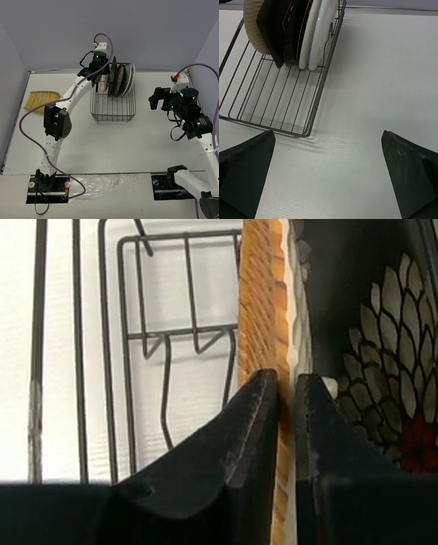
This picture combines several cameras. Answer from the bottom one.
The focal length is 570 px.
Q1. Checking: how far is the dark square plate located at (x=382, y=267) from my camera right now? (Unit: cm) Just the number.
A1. 21

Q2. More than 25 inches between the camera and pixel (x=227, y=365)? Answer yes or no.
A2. No.

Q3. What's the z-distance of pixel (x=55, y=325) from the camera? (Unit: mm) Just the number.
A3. 365

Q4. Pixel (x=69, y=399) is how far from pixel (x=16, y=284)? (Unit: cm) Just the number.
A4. 8

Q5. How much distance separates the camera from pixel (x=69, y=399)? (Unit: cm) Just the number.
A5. 36

